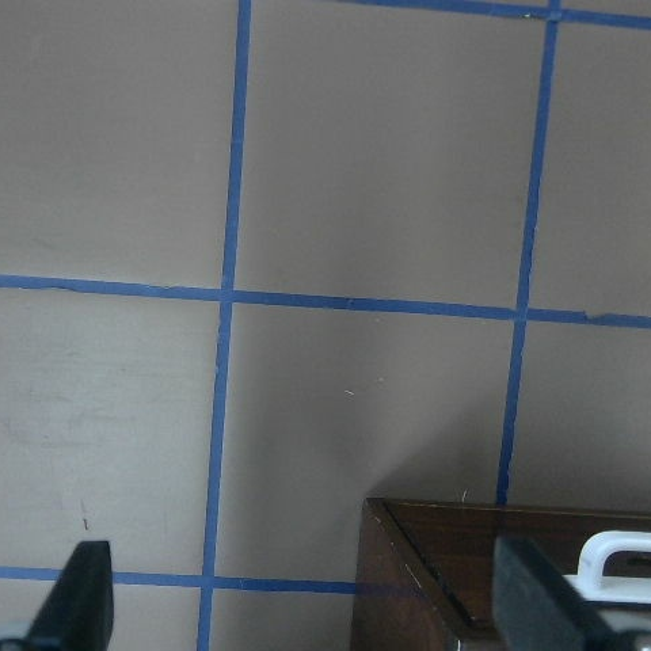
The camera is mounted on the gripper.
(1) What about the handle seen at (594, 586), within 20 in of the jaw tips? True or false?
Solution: True
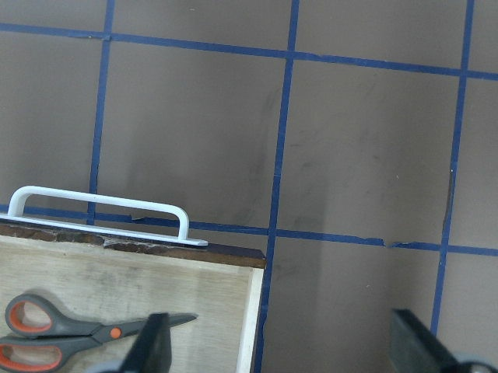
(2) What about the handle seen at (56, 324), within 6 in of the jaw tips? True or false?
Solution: False
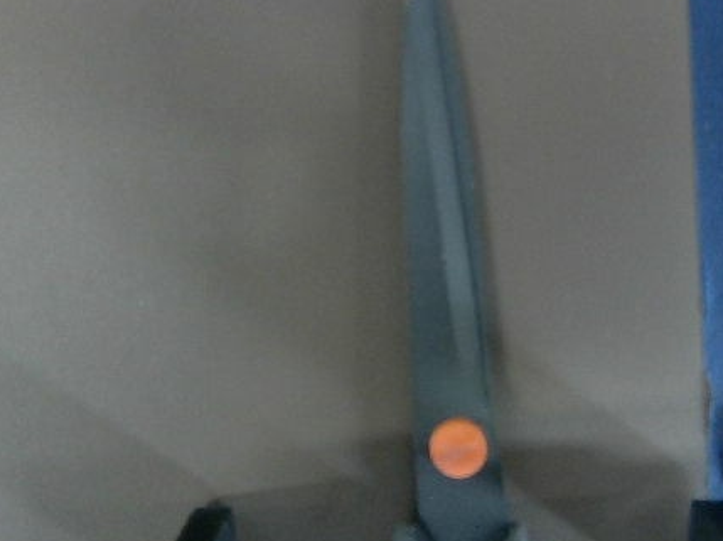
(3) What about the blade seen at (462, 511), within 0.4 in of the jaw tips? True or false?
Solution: False
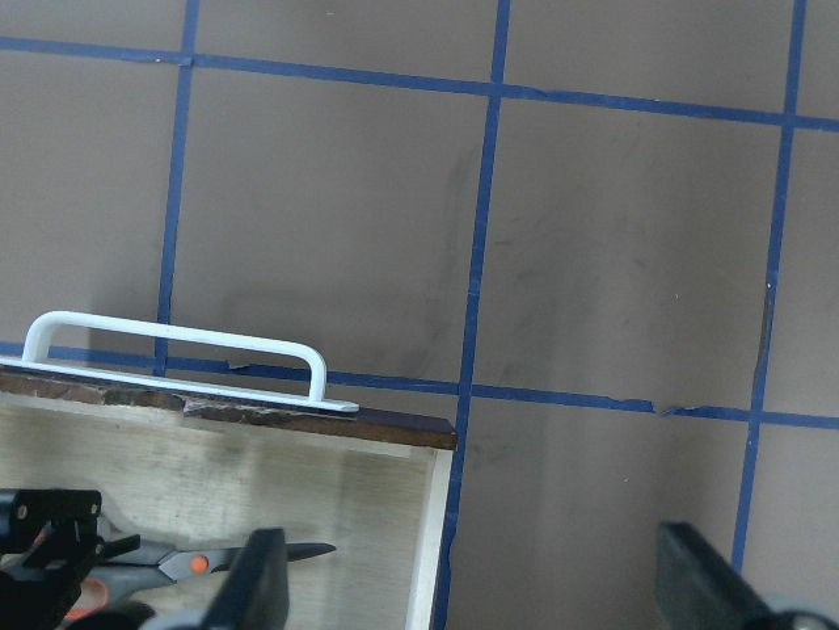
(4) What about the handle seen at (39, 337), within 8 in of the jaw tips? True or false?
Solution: False
